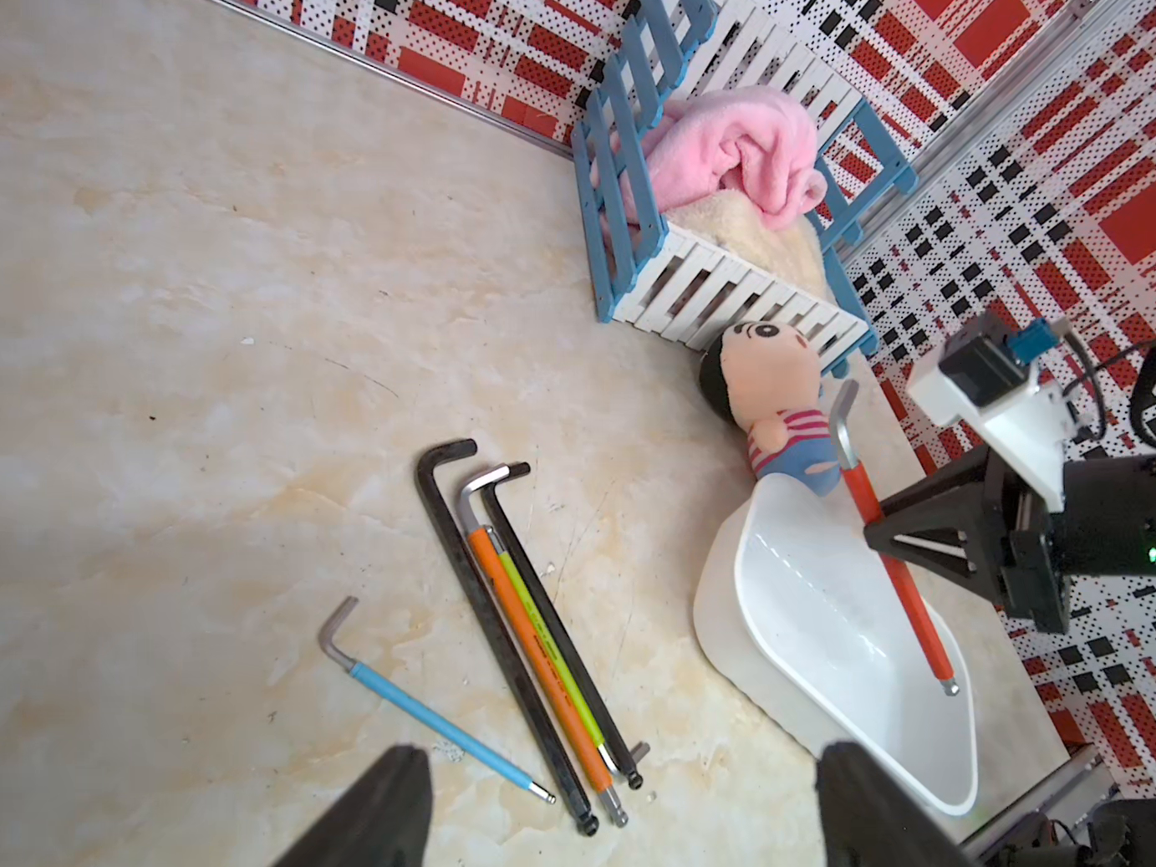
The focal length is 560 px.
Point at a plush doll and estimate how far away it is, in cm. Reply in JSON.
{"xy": [757, 365], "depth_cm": 50.1}
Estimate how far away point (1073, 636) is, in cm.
70.6
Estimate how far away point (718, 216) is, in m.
0.519
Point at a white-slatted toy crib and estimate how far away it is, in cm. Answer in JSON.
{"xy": [702, 41], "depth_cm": 46.8}
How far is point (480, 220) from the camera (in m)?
0.512
